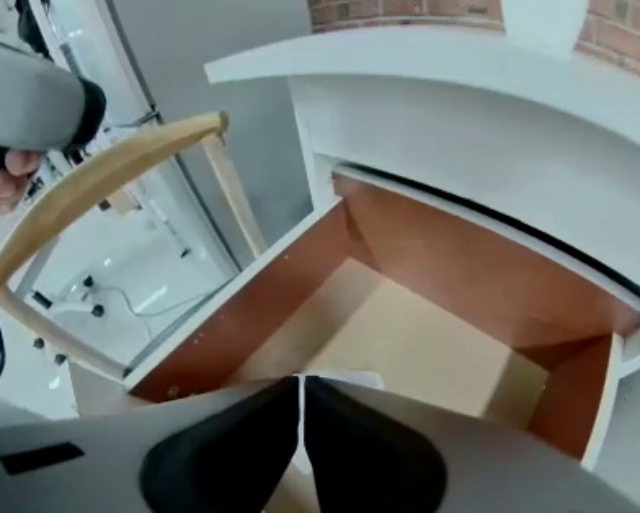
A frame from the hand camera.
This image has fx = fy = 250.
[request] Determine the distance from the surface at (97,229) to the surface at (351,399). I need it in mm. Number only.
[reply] 2086
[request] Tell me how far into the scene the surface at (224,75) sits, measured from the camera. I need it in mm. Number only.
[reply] 124
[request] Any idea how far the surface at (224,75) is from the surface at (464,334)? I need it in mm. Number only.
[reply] 315
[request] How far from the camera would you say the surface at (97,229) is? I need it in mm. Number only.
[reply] 1380
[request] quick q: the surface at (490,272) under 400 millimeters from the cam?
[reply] Yes
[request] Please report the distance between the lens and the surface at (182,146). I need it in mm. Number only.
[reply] 274
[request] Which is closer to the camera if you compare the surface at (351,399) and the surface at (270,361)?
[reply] surface at (351,399)
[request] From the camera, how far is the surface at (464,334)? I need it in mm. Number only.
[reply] 245
